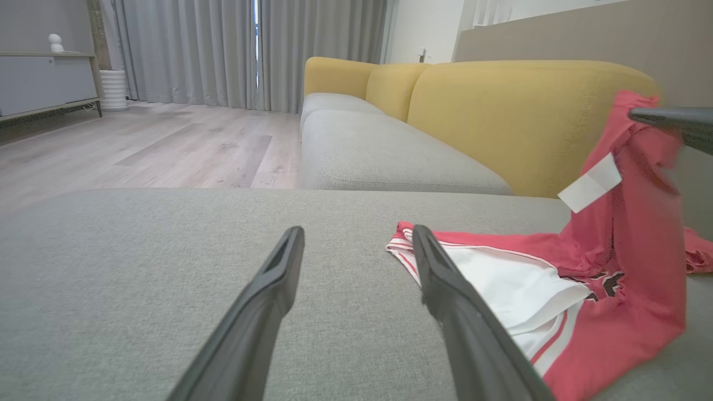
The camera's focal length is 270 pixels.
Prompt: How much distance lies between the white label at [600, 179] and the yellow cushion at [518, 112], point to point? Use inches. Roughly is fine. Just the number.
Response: 26

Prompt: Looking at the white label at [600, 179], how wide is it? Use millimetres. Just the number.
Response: 26

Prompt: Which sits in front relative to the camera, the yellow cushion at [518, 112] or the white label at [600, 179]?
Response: white label

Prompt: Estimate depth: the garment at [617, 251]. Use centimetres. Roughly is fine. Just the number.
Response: 26

